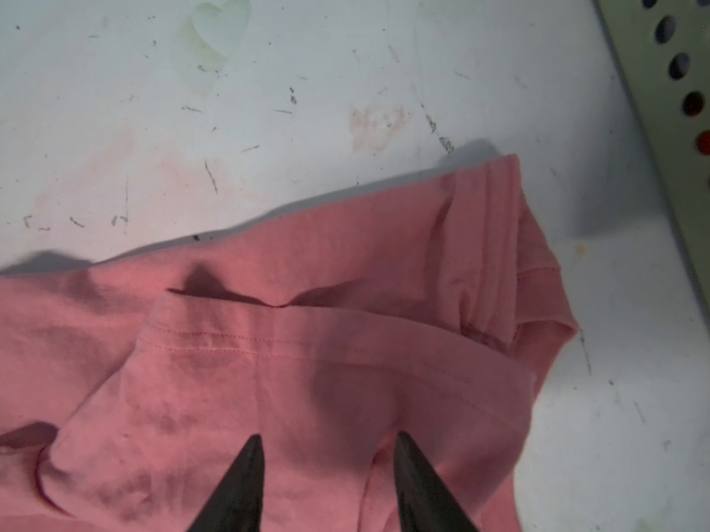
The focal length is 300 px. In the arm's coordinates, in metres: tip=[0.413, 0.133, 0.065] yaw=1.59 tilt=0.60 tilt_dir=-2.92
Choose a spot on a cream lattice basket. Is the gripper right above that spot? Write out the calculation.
Cream lattice basket: at (675, 184)
Where the gripper would land: (329, 418)
Error right in the picture ≈ 0.150 m
Error up in the picture ≈ 0.090 m
Picture right, in the arm's axes = (cos(yaw), sin(yaw)) = (cos(1.59), sin(1.59)) = (-0.019, 1.000)
Picture up, in the arm's axes = (-sin(yaw), cos(yaw)) = (-1.000, -0.019)
Move = error right * picture right + error up * picture up = 0.150 * (-0.019, 1.000) + 0.090 * (-1.000, -0.019) = (-0.093, 0.148) m
Target = tip + move = (0.413, 0.133) + (-0.093, 0.148) = (0.320, 0.281) m
Length of the move = sqrt((-0.093)^2 + 0.148^2) = 0.175 m
Lined up (within 0.02 m)? 0.175 >= 0.02, so no
